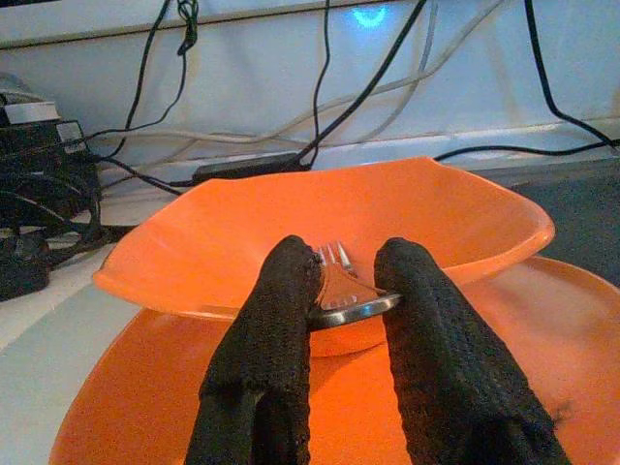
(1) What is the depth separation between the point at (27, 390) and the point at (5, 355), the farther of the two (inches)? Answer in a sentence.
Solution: The front-to-back separation from the point at (27, 390) back to the point at (5, 355) is 1.3 inches.
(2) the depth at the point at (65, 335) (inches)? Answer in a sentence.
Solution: From the lens, the point at (65, 335) is about 9.5 inches away.
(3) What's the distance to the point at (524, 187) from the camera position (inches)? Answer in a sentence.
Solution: The distance between the lens and the point at (524, 187) is 16.5 inches.
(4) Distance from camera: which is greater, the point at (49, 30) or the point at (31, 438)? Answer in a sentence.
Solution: Between the point at (49, 30) and the point at (31, 438), the one lying at greater depth is the point at (49, 30).
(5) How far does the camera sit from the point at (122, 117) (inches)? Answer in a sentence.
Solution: From where the picture was taken, the point at (122, 117) is about 20.6 inches away.
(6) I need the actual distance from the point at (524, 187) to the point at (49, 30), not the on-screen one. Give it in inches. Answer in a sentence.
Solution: The distance of the point at (524, 187) from the point at (49, 30) is about 23.2 inches.
